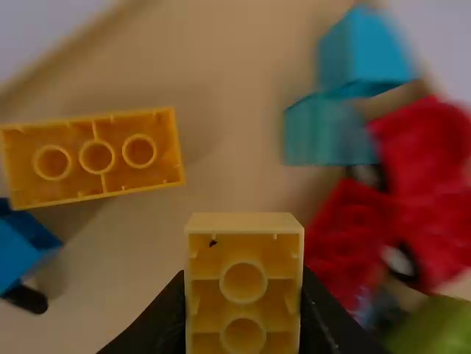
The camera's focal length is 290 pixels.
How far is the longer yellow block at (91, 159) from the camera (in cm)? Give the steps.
Real span ≈ 3.3 cm
Endpoints: (87, 118), (96, 198)
Apparent span = √((96 − 87)² + (198 − 118)²) = 81 px
Depth = focal length × real span ÷ apparent span = 290 × 3.3 ÷ 81 = 11.8 cm
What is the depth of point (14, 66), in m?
0.131
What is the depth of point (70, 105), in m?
0.136
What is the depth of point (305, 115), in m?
0.136
